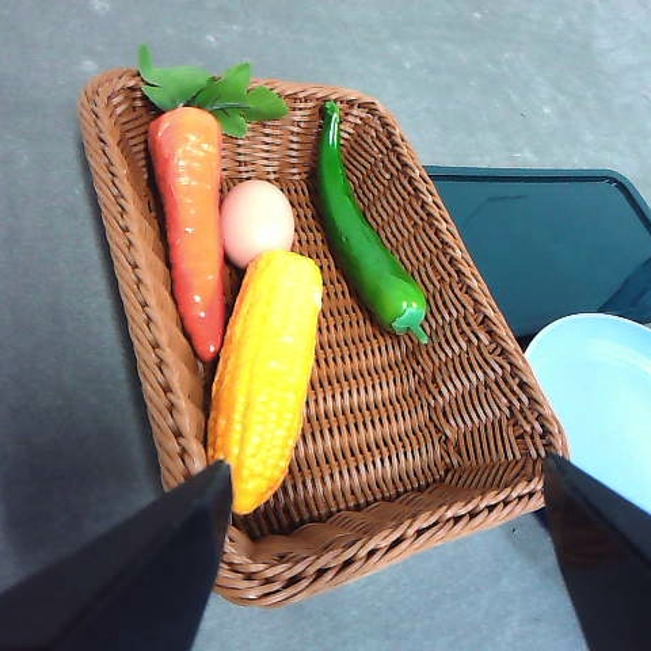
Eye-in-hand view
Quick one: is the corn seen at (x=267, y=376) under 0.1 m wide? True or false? True
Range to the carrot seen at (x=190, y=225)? The carrot seen at (x=190, y=225) sits about 33.2 cm away.
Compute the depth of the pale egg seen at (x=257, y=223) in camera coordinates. About 35.0 cm from the camera.
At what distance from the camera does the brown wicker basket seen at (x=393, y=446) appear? Looks like 35.0 cm.
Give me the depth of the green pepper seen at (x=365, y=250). It's roughly 38.7 cm from the lens.
